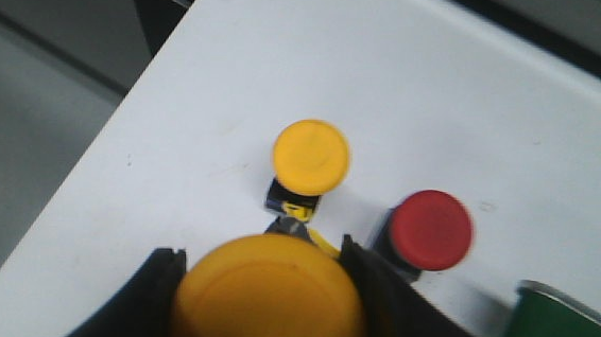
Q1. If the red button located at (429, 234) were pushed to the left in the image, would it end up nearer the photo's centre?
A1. yes

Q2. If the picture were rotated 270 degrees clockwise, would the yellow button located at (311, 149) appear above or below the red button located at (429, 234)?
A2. below

